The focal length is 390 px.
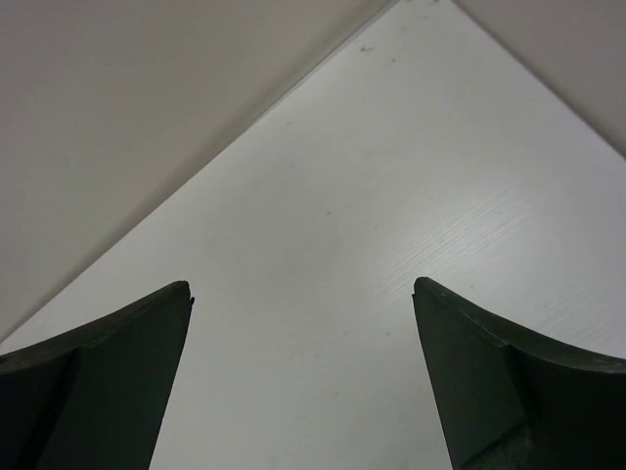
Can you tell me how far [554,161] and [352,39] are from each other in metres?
0.280

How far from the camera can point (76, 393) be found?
0.258ft

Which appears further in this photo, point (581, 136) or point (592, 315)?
point (581, 136)

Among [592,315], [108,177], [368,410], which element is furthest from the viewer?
[108,177]

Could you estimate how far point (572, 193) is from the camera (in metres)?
0.367

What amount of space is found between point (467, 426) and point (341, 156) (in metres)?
0.396

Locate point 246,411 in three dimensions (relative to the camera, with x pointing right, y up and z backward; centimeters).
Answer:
(-8.0, -20.5, -45.5)

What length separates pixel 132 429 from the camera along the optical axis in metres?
0.101

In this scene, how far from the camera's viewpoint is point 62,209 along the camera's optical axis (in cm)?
47.5

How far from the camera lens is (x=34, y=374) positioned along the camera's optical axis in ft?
0.222

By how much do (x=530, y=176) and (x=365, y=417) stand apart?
0.979 ft

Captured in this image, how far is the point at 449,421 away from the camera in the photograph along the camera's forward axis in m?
0.111

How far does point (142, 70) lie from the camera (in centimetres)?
38.0

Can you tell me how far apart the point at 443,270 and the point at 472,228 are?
2.06 inches

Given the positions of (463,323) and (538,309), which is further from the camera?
(538,309)

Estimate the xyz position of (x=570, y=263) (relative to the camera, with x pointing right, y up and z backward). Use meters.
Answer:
(0.239, -0.024, -0.357)

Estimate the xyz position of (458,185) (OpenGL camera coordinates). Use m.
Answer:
(0.152, 0.055, -0.408)

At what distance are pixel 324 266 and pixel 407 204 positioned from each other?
0.385 feet

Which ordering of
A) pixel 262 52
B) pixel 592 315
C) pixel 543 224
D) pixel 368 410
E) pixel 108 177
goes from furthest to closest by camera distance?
1. pixel 108 177
2. pixel 262 52
3. pixel 368 410
4. pixel 543 224
5. pixel 592 315

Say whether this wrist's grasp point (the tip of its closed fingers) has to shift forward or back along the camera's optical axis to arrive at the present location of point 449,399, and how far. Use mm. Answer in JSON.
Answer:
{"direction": "back", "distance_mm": 39}

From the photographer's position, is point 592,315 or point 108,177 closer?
point 592,315

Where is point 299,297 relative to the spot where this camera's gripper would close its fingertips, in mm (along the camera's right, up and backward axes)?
(-12, -50, -306)

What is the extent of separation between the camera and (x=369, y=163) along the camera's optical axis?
1.477 feet

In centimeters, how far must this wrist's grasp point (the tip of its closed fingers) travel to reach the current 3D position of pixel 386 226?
29.5

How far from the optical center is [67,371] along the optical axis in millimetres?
75

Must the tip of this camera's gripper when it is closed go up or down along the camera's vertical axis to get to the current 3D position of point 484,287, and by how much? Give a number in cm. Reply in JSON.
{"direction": "down", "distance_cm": 3.0}

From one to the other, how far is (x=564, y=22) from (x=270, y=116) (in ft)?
1.091
